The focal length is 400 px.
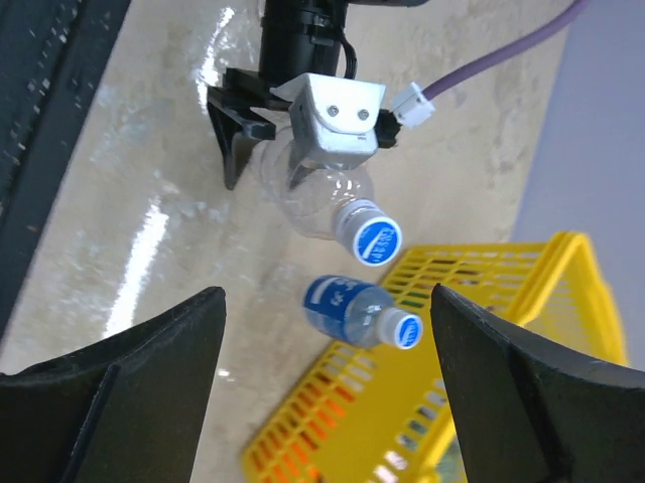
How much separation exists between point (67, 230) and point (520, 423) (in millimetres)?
398

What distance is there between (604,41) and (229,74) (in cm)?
78.4

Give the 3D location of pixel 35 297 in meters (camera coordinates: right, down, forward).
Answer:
(-0.264, 0.045, 0.351)

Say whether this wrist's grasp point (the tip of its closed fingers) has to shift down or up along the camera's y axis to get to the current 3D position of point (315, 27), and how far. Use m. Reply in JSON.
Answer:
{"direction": "up", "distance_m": 0.163}

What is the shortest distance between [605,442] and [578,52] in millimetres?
939

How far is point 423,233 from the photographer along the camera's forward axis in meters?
0.62

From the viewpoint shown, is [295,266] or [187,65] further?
[295,266]

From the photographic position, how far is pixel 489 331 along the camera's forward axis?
0.325 ft

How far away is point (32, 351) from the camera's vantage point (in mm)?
354

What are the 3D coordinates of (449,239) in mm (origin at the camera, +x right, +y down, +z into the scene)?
(199, -13, 662)

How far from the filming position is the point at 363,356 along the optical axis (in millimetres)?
477

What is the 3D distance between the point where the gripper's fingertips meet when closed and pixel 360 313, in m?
0.20

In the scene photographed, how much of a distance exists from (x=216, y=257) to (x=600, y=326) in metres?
0.47

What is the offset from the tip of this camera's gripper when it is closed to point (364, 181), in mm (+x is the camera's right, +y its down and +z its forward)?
(23, -61, 108)

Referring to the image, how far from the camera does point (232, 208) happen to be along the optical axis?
443mm

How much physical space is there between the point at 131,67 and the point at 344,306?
30.0 centimetres

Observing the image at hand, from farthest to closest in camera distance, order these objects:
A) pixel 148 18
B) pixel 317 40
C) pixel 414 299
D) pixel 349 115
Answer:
1. pixel 414 299
2. pixel 148 18
3. pixel 317 40
4. pixel 349 115

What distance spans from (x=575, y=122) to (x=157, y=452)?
86.7 centimetres

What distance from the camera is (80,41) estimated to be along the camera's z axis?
34.6cm

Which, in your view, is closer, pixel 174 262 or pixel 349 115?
pixel 349 115

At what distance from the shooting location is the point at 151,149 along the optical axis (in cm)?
39.0

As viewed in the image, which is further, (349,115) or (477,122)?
(477,122)

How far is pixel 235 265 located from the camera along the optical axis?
45.4 centimetres

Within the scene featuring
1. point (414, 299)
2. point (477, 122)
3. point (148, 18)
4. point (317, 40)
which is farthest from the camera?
point (477, 122)

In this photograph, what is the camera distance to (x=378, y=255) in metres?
0.22

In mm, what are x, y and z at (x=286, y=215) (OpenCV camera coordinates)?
(-29, -21, 259)

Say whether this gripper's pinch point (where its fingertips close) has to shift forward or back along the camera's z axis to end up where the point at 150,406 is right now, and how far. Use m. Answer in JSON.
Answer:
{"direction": "back", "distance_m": 0.062}
